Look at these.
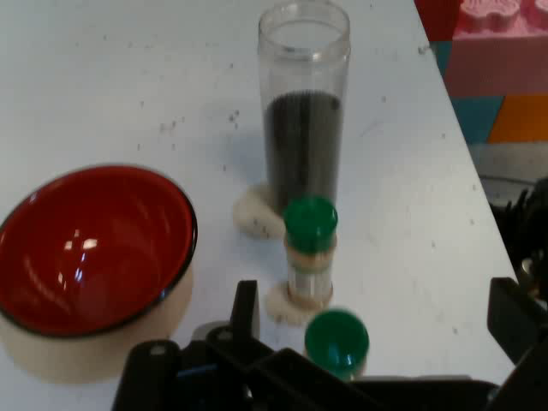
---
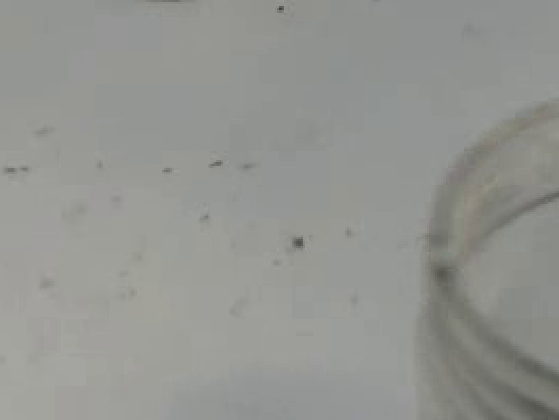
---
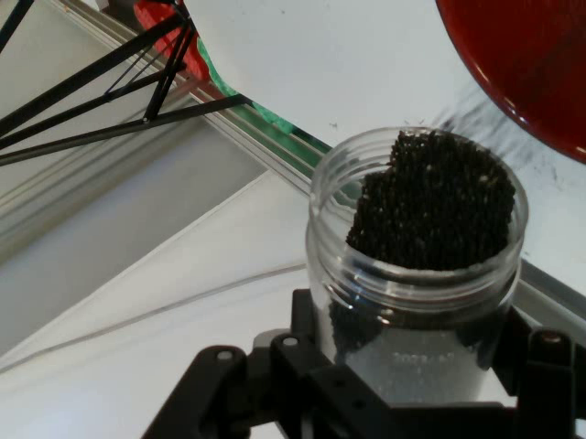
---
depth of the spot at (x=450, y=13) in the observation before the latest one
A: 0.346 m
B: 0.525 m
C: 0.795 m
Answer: B
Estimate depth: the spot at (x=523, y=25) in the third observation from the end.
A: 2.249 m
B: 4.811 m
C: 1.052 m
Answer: C
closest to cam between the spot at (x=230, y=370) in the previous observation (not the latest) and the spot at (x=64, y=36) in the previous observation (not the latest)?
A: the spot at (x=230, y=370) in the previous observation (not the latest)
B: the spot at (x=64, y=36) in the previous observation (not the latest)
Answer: A
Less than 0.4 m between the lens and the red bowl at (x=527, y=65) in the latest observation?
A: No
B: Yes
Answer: B
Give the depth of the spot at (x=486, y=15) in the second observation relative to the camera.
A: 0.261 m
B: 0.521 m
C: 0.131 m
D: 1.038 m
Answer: B
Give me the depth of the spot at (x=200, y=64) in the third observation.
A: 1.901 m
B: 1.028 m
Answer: B
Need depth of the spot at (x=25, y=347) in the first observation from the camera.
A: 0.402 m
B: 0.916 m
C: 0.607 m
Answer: A
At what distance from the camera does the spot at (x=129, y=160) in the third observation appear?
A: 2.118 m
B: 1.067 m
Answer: B
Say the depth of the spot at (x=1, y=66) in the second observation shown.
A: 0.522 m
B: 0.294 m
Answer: A
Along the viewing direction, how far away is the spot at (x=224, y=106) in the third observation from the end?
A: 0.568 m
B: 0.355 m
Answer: A
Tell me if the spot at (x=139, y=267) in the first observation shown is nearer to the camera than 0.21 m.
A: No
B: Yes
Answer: A
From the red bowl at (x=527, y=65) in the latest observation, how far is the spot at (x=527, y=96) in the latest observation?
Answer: 0.015 m
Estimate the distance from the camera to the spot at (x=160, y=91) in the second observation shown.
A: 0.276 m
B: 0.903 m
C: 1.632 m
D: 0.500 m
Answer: D
